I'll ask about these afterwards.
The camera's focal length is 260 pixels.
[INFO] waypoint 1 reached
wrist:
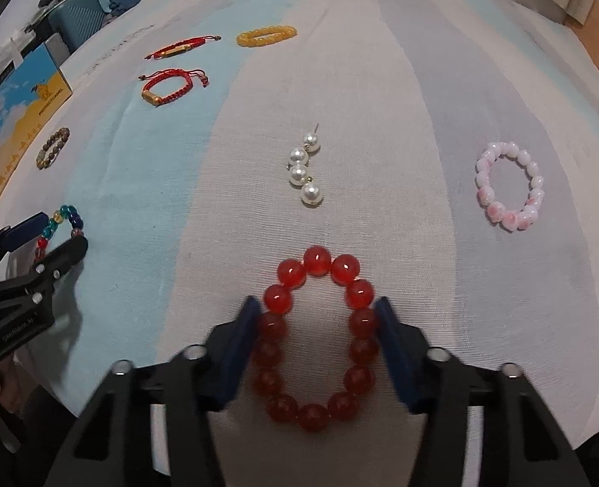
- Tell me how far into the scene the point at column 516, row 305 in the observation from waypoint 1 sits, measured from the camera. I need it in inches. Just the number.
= 4.2
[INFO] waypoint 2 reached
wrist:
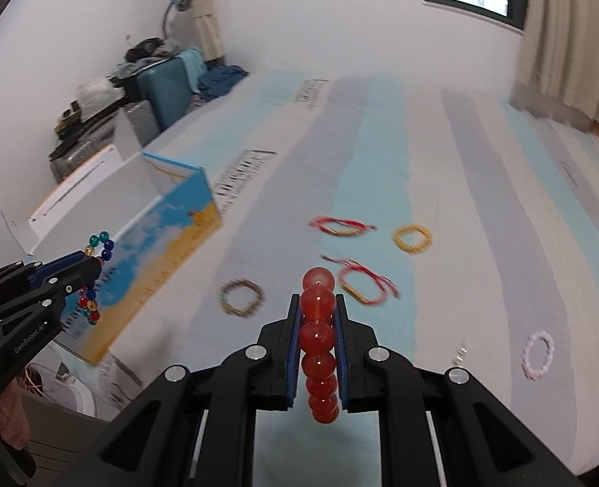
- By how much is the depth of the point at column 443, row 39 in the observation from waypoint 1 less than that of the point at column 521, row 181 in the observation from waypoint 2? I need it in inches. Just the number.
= 10.2
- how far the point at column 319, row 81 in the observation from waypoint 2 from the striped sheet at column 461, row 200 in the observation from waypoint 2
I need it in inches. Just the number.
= 31.9
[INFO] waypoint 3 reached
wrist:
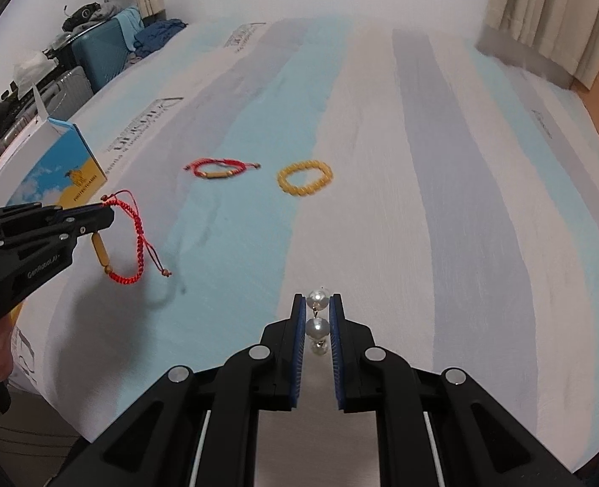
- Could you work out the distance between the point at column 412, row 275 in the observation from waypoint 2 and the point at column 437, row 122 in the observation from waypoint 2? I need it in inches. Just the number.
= 25.3
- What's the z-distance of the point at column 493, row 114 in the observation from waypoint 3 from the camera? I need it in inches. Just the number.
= 17.7
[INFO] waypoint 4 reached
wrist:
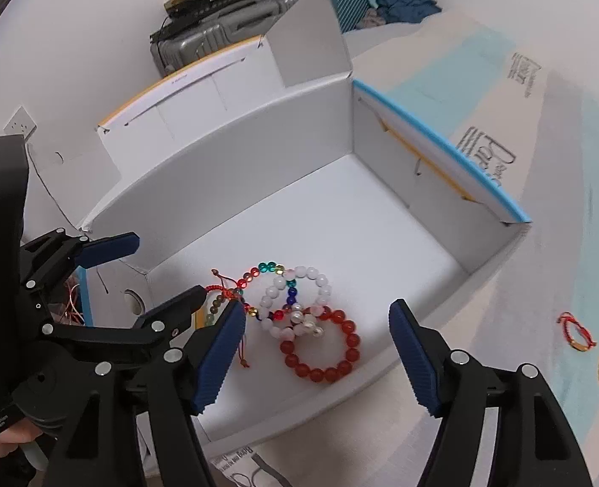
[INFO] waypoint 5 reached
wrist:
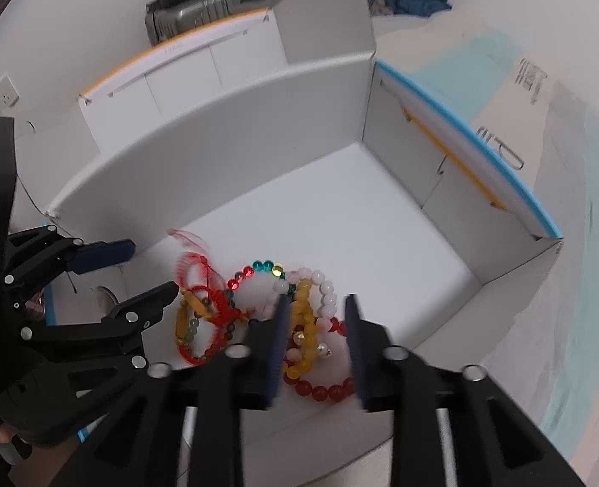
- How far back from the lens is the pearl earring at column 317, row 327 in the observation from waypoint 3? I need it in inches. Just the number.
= 4.5
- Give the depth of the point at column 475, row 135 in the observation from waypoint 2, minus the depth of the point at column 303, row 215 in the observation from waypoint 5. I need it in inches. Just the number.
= 15.3
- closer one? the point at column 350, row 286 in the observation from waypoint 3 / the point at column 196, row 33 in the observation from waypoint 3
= point at column 350, row 286 in the observation from waypoint 3
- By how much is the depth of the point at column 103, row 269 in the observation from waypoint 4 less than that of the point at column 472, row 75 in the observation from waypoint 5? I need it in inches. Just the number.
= 7.7
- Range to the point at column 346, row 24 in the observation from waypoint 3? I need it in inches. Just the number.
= 28.0
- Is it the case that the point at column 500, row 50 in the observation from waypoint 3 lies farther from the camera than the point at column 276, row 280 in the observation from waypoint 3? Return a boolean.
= true
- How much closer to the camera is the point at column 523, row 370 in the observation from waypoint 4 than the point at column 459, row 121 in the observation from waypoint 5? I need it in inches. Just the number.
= 4.0
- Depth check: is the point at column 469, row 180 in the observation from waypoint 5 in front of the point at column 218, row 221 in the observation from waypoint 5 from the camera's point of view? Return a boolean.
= true
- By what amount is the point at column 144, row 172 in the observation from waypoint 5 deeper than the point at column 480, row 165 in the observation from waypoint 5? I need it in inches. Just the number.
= 1.1
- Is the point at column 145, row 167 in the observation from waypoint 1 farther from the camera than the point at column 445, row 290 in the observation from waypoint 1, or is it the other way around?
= point at column 145, row 167 in the observation from waypoint 1
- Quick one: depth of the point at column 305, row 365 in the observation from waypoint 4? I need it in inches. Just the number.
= 8.8
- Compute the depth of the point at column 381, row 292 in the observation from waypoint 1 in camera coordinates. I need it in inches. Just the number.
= 4.6
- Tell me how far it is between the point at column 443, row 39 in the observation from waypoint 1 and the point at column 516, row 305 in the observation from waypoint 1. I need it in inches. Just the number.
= 13.8
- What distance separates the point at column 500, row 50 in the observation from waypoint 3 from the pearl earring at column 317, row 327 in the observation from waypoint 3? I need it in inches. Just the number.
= 51.7
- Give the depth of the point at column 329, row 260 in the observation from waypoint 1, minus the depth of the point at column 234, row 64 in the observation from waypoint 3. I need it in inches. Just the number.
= -18.0
